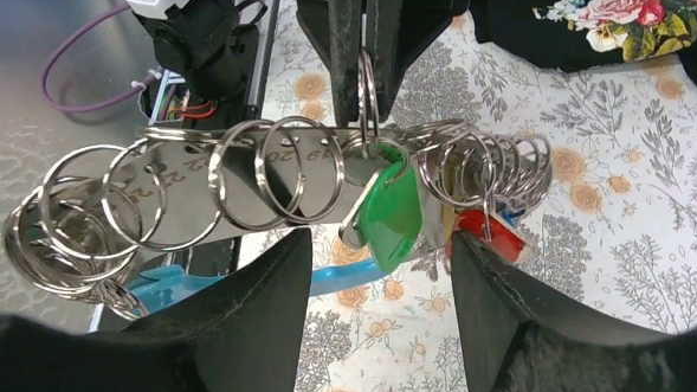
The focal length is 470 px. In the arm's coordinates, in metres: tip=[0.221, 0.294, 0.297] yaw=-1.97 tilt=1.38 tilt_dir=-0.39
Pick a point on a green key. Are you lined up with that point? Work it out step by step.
Green key: at (391, 211)
Spot straight below the gripper: (380, 239)
Error right in the picture ≈ 0.005 m
Error up in the picture ≈ -0.007 m (as if seen from straight overhead; perspective puts the point's pixel above the landing spot)
Picture right, in the arm's axes = (cos(yaw), sin(yaw)) = (cos(-1.97), sin(-1.97)) = (-0.389, -0.921)
Picture up, in the arm's axes = (-sin(yaw), cos(yaw)) = (0.921, -0.389)
Move = error right × picture right + error up × picture up = 0.005 × (-0.389, -0.921) + (-0.007) × (0.921, -0.389) = (-0.008, -0.002) m
Target = tip + move = (0.221, 0.294) + (-0.008, -0.002) = (0.213, 0.292) m
Distance to move = √((-0.008)² + (-0.002)²) = 0.008 m
Lined up (within 0.02 m)? 0.008 < 0.02, so yes
